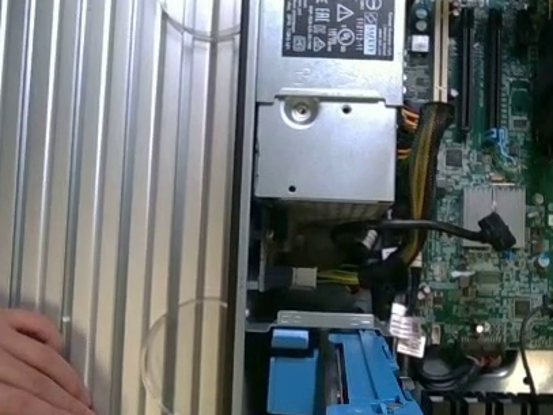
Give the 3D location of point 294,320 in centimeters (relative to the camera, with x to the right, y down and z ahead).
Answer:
(0.8, 5.2, 24.4)

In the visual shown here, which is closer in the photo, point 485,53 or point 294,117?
point 294,117

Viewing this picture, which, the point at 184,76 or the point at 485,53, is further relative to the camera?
the point at 184,76

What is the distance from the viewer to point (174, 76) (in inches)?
17.06

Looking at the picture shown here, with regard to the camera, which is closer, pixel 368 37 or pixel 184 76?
pixel 368 37

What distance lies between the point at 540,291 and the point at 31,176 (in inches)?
15.51

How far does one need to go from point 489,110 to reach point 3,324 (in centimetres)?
37.1

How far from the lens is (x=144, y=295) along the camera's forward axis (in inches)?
16.45

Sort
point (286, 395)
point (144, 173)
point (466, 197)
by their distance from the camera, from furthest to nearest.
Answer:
point (144, 173)
point (466, 197)
point (286, 395)

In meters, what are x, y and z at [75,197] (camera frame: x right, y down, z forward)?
(-0.154, -0.007, 0.431)

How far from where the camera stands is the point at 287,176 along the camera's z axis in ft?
0.79

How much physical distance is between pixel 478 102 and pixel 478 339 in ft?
0.56

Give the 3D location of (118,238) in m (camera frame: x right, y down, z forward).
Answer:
(-0.120, 0.025, 0.425)

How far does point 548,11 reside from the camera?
36.0 centimetres

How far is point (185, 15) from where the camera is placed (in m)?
0.44

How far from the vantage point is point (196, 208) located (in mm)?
421

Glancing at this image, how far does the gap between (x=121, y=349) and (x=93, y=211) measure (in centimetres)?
10.8

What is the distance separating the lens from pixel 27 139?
1.443 feet

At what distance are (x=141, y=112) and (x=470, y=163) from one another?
0.25 meters

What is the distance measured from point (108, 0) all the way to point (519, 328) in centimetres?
40.3

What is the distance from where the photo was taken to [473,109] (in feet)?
1.25

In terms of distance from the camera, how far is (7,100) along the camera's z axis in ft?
1.46

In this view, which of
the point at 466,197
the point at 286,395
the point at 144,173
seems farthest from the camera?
the point at 144,173
